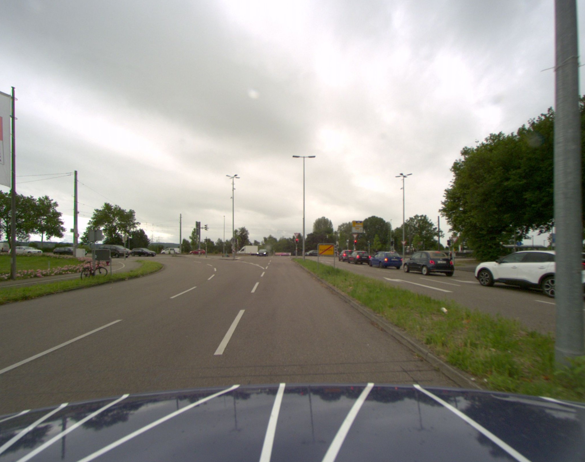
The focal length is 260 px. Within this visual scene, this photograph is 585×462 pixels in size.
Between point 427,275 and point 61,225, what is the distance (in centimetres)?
9656

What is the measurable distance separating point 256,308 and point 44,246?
9460 cm

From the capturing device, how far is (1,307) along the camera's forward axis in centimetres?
817

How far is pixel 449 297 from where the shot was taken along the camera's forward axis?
853 centimetres

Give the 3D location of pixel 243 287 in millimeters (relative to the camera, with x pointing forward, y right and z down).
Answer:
(11863, -2314, 2656)

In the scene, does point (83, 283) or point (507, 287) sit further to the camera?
point (83, 283)

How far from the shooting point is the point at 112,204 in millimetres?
75773

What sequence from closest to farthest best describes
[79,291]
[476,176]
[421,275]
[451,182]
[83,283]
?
[79,291]
[83,283]
[421,275]
[476,176]
[451,182]

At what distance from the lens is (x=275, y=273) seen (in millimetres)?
18199

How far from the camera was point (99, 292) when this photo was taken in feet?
36.7

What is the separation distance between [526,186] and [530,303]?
488 inches

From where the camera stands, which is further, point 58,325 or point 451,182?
point 451,182

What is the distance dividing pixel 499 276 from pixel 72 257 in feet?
130

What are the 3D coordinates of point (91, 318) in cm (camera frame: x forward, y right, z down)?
(667, -543, 238)

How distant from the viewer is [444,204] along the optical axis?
39472 millimetres

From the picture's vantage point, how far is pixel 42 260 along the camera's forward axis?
30101 mm

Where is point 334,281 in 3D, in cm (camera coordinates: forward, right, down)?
(1146, 185, 225)

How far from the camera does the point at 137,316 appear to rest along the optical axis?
6.80 metres

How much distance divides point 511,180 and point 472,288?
11.1 metres

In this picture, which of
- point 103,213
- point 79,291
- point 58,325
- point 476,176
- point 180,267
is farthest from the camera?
point 103,213

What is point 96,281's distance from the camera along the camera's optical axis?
13.7 m

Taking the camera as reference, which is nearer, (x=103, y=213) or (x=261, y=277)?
(x=261, y=277)

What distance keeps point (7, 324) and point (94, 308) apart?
2.04 metres
